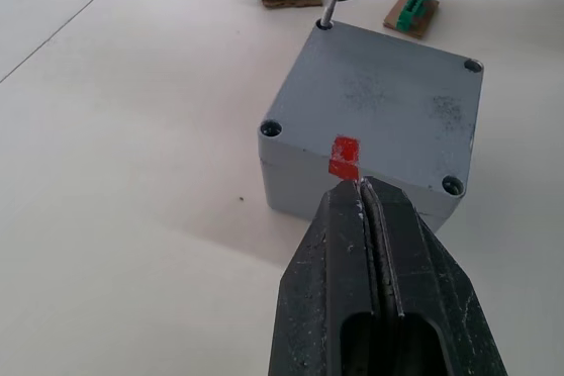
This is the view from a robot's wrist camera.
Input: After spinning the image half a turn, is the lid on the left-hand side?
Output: Yes.
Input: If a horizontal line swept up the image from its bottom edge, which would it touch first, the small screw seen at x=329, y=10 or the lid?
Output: The lid.
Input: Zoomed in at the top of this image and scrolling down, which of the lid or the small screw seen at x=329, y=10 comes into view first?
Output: The small screw.
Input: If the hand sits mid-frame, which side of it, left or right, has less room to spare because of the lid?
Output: Right.
